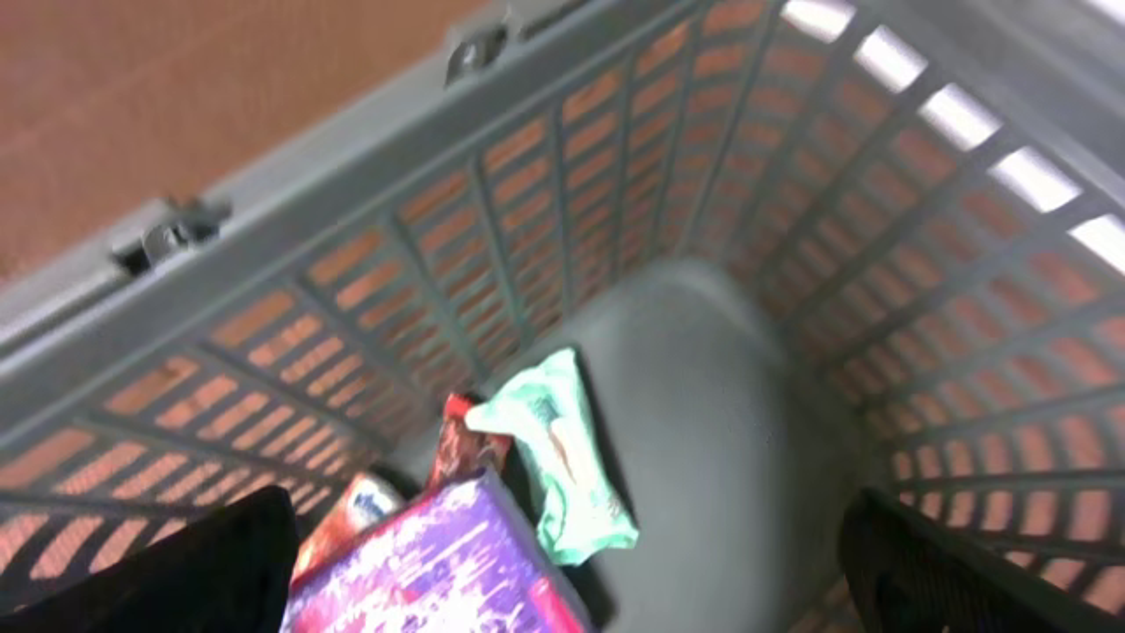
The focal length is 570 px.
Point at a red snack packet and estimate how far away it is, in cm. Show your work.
Position in the image: (470, 449)
Edges: (440, 441), (505, 457)
Apparent size = √((505 − 440)² + (457 − 441)²) = 67 px
True size ≈ 4.2 cm
Distance from the camera = focal length × true size ÷ apparent size = 570 × 4.2 ÷ 67 = 35.7 cm
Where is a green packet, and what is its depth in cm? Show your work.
Position in the image: (537, 412)
Edges: (516, 375), (581, 561)
Apparent size = √((581 − 516)² + (561 − 375)²) = 197 px
True size ≈ 11.8 cm
Distance from the camera = focal length × true size ÷ apparent size = 570 × 11.8 ÷ 197 = 34.1 cm
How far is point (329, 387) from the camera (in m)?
0.255
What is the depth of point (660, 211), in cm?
35.5
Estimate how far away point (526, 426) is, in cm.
34.6
